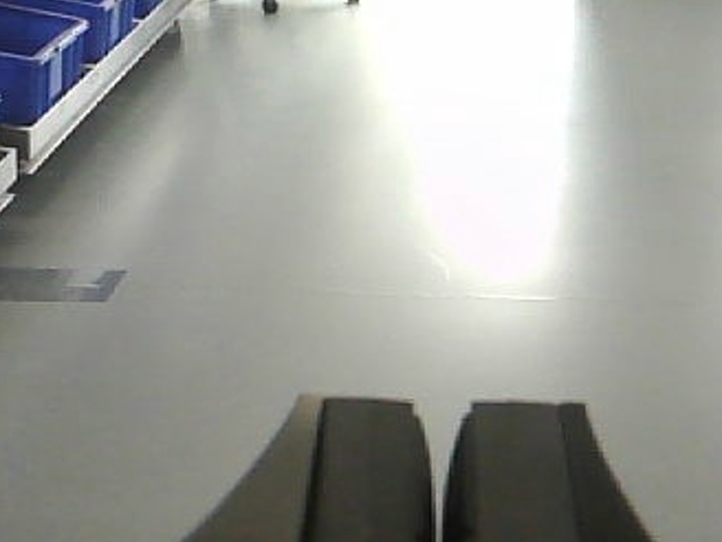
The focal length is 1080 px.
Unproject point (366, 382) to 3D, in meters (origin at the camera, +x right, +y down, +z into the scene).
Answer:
(0.009, 0.186, 1.826)

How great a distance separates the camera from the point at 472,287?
210.6cm

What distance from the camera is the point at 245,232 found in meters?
2.374

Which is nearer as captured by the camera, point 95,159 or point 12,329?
point 12,329

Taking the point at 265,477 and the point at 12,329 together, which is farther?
the point at 12,329

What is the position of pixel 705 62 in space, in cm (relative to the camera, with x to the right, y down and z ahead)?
(109.5, -66.3, 340.1)

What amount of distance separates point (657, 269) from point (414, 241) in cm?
50.4

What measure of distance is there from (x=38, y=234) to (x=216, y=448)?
93.9cm

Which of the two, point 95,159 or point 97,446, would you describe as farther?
point 95,159

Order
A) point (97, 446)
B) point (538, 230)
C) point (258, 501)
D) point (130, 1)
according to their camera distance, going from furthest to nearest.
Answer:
point (130, 1) > point (538, 230) > point (97, 446) > point (258, 501)

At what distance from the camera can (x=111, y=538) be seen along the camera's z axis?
1.490 metres

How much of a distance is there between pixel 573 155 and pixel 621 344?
3.100 ft

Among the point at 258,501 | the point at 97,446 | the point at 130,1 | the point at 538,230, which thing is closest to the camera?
the point at 258,501

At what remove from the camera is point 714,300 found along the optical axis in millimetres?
2027

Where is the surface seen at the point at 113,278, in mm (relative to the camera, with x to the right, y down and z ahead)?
(-494, 14, 2199)

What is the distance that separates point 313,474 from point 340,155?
269.8 cm

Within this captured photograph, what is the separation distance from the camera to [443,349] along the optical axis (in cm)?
190.9

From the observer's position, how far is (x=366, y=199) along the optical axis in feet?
8.274

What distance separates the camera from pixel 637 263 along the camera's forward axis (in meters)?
2.183

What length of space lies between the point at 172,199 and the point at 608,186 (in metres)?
1.027

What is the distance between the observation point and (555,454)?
0.105m

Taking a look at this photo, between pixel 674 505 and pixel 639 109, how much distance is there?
1.763 m

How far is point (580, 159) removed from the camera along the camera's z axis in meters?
2.703
